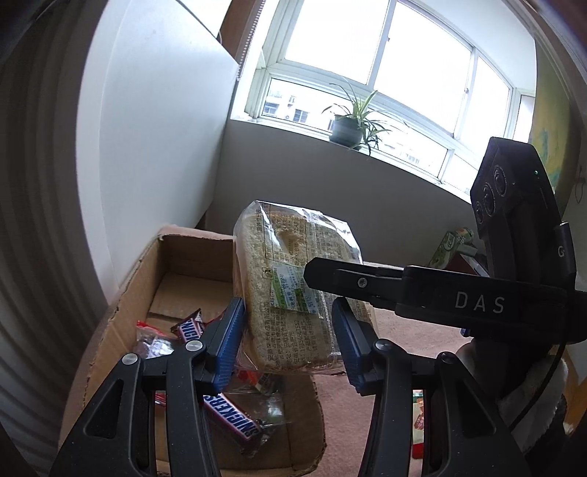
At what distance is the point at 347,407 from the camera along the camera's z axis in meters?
0.188

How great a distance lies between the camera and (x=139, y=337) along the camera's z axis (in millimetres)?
169

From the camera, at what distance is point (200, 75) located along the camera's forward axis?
0.340 m

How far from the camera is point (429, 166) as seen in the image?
1583mm

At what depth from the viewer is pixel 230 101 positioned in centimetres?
64.6

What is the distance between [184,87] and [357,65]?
1456mm

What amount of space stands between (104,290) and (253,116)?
141.6 cm

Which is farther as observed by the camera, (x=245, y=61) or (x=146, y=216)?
(x=245, y=61)

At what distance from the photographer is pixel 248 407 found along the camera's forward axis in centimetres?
16.2

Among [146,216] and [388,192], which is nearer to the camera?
[146,216]

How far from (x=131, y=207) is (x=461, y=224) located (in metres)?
1.328

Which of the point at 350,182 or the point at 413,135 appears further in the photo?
the point at 413,135

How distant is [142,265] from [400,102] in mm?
1843

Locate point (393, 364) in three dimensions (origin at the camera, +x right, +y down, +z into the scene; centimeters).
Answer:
(3.6, 4.1, 6.4)

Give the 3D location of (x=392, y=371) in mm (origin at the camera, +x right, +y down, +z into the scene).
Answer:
(34, 42, 60)

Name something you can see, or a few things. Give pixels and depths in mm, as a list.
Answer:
- open cardboard box (121, 316): 156 mm
- potted plant (349, 125): 771 mm
- green carton (449, 246): 942 mm
- red-wrapped snack (150, 338): 171 mm

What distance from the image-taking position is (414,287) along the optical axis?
0.078m

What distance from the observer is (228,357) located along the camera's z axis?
7.8 cm
